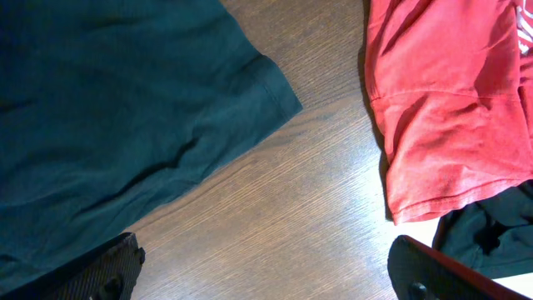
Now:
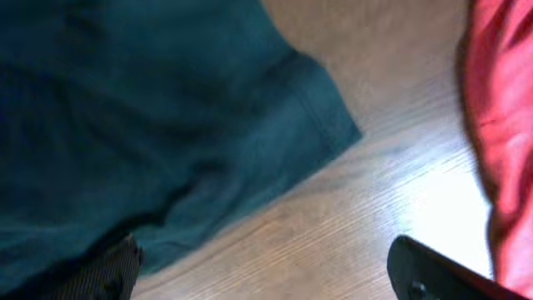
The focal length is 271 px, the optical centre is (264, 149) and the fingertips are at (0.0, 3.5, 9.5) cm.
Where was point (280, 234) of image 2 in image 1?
[253, 173]
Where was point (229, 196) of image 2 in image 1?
[219, 148]
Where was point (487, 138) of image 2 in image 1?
[375, 109]
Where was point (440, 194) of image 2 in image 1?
[352, 144]
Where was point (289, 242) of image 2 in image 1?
[259, 179]
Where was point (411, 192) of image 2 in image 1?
[335, 143]
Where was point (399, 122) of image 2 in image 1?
[326, 98]
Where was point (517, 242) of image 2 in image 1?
[394, 171]
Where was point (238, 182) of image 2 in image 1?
[225, 139]
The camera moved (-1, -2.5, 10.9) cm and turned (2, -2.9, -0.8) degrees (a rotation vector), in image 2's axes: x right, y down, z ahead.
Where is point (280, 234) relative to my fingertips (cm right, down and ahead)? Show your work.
Same point in image 1: (253, 173)
Lens distortion: small
Without the rotation = (253, 173) rotated by (-2, 2.9, 0.8) degrees = (266, 182)
Disparity in y = 182 - 234 = -52 px
Pixels from centre = 182 - 149 = 33 px
Depth = (focal length * move down - pixels from centre * move ahead) / disparity = (271 * (-2.5) - 33 * 10.9) / (-52) = (-677.5 - 359.7) / (-52) = -1037.2 / (-52) = 19.9 cm
Right of the camera = (x - centre x) * depth / focal length = (280 - 264) * 19.9 / 271 = 1.2 cm
Down from the camera = (y - centre y) * depth / focal length = (234 - 149) * 19.9 / 271 = 6.2 cm
From the fingertips = (right, down, depth) - fingertips = (1.2, 6.2, 19.9) - (0.0, 3.5, 9.5) = (1.2, 2.7, 10.4) cm
Between the fingers? no
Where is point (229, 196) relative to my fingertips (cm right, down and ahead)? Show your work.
Same point in image 1: (219, 148)
Lens distortion: small
Without the rotation = (219, 148) rotated by (-2, 2.9, 0.8) degrees = (233, 157)
Disparity in y = 157 - 196 = -39 px
Pixels from centre = 157 - 149 = 8 px
Depth = (focal length * move down - pixels from centre * move ahead) / disparity = (271 * (-2.5) - 8 * 10.9) / (-39) = (-677.5 - 87.2) / (-39) = -764.7 / (-39) = 19.6 cm
Right of the camera = (x - centre x) * depth / focal length = (229 - 264) * 19.6 / 271 = -2.5 cm
Down from the camera = (y - centre y) * depth / focal length = (196 - 149) * 19.6 / 271 = 3.4 cm
From the fingertips = (right, down, depth) - fingertips = (-2.5, 3.4, 19.6) - (0.0, 3.5, 9.5) = (-2.5, -0.1, 10.1) cm
Between the fingers? no
